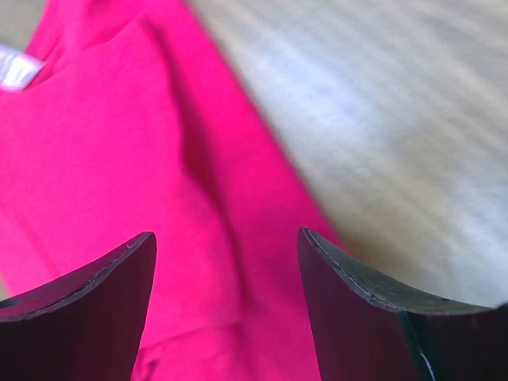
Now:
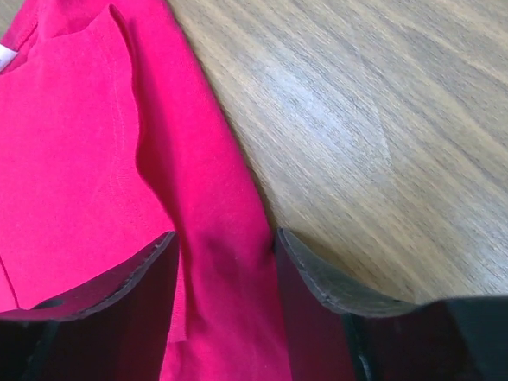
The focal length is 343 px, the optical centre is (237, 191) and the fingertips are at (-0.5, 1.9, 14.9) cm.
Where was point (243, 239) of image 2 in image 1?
[290, 224]
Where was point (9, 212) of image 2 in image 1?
[52, 214]
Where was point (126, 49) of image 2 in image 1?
[157, 56]
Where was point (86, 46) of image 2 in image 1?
[116, 56]
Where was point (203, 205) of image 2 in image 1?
[247, 194]
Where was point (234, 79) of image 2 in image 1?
[265, 73]
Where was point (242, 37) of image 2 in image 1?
[269, 33]
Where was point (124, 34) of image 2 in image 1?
[154, 42]
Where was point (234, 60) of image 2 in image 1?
[264, 56]
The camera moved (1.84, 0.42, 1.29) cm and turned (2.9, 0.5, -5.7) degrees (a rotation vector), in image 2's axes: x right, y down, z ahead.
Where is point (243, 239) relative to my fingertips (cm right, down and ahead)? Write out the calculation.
Match in image 1: (290, 224)
Lens distortion: small
Corrected for the turn = (290, 224) rotated by (-2.9, -0.5, 5.7) degrees = (283, 247)
Parallax in x = 283 − 243 = 40 px
Pixels from centre = 283 − 237 = 46 px
Depth = (focal length × move right − pixels from centre × move ahead) ÷ parallax = (343 × 1.84 − 46 × 1.29) ÷ 40 = (631.12 − 59.34) ÷ 40 = 571.78 ÷ 40 = 14.3 cm
Right of the camera = (x − centre x) × depth ÷ focal length = (243 − 237) × 14.3 ÷ 343 = 0.3 cm
Down from the camera = (y − centre y) × depth ÷ focal length = (239 − 191) × 14.3 ÷ 343 = 2.0 cm
From the fingertips = (right, down, depth) − fingertips = (0.3, 2.0, 14.3) − (-0.5, 1.9, 14.9) = (0.8, 0.1, -0.6) cm
Between the fingers? yes
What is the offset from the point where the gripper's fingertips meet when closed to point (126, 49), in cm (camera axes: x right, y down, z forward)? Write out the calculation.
Match in image 1: (157, 56)
Lens distortion: small
Corrected for the turn = (157, 56) rotated by (-2.9, -0.5, 5.7) degrees = (168, 68)
Parallax in x = 168 − 126 = 42 px
Pixels from centre = 168 − 237 = -69 px
Depth = (focal length × move right − pixels from centre × move ahead) ÷ parallax = (343 × 1.84 − (-69) × 1.29) ÷ 42 = (631.12 − (-89.01)) ÷ 42 = 720.13 ÷ 42 = 17.1 cm
Right of the camera = (x − centre x) × depth ÷ focal length = (126 − 237) × 17.1 ÷ 343 = -5.5 cm
Down from the camera = (y − centre y) × depth ÷ focal length = (49 − 191) × 17.1 ÷ 343 = -7.1 cm
From the fingertips = (right, down, depth) − fingertips = (-5.5, -7.1, 17.1) − (-0.5, 1.9, 14.9) = (-5.0, -9.0, 2.2) cm
Between the fingers? no
